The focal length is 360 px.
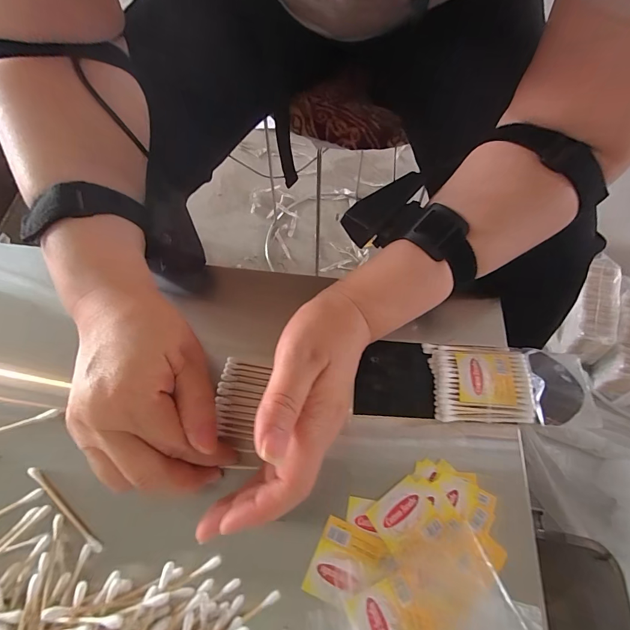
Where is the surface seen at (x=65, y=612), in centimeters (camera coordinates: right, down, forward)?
(-12.8, 15.4, 19.8)

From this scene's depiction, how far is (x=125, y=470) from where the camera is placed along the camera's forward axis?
206mm

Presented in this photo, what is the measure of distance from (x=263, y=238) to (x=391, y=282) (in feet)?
2.33

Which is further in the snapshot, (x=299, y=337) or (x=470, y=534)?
(x=470, y=534)

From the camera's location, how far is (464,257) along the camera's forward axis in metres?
0.24

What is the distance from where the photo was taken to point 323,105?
45.8 cm

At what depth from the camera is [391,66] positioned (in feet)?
1.51

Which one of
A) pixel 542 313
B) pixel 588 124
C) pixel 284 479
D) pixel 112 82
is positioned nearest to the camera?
pixel 284 479

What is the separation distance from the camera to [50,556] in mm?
219

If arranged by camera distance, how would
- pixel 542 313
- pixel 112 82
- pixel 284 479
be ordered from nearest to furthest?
1. pixel 284 479
2. pixel 112 82
3. pixel 542 313

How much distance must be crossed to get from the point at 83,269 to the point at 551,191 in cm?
31.3

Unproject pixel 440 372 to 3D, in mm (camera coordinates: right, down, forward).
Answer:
(97, 44, 269)

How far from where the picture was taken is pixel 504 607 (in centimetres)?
20.9

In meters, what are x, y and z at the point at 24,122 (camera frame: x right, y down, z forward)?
(-0.198, -0.132, 0.261)

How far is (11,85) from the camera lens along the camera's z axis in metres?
0.26

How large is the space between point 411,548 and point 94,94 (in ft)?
1.27

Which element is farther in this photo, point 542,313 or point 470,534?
point 542,313

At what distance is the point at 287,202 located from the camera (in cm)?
94.6

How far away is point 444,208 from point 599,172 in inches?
4.33

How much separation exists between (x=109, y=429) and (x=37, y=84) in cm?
24.8

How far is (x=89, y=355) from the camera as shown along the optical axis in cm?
21.8

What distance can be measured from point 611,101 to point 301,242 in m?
0.72

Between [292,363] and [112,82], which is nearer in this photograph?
[292,363]
